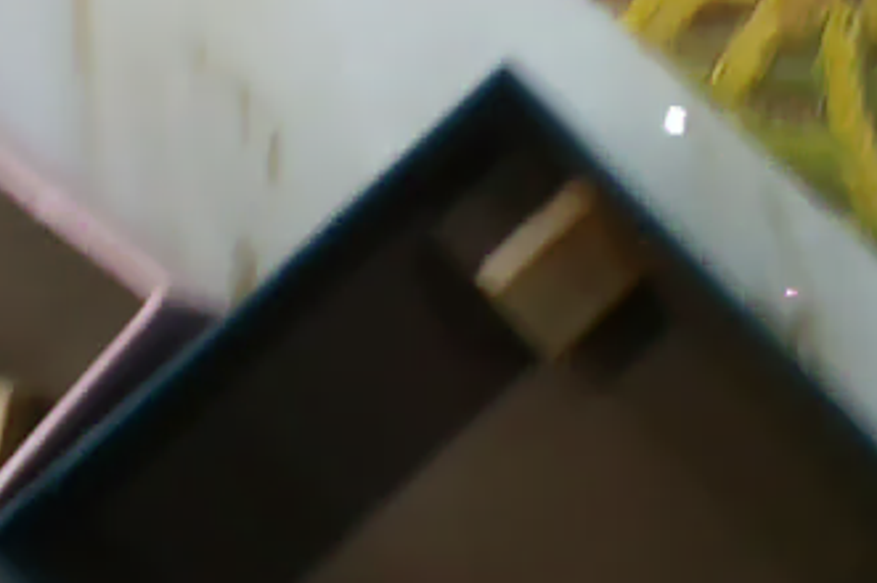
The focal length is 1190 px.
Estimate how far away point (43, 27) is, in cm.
30.5
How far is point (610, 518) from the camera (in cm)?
29.9
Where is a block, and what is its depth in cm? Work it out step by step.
Location: (560, 274)
Edge pixels: (506, 320), (614, 225)
Apparent size = √((614 − 506)² + (320 − 225)²) = 144 px
Real size ≈ 3.2 cm
Distance from the camera = focal length × real size ÷ apparent size = 1190 × 3.2 ÷ 144 = 26.4 cm
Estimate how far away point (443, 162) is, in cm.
29.2
